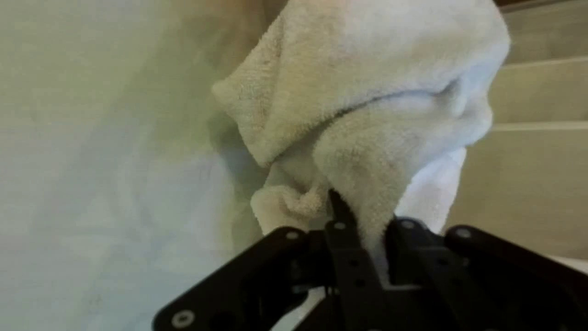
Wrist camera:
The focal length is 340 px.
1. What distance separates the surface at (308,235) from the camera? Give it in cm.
12.2
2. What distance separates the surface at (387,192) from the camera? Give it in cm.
13.4
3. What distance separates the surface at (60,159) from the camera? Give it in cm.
20.0
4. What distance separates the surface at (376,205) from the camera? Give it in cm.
13.5
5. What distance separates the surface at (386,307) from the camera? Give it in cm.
7.8
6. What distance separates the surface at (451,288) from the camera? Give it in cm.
8.7
